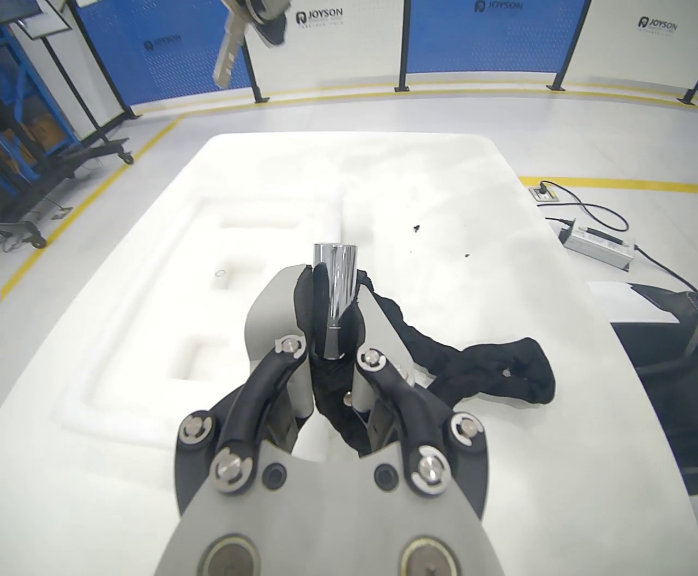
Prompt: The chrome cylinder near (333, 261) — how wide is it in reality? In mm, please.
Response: 16 millimetres

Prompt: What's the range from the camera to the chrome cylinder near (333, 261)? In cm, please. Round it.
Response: 11 centimetres

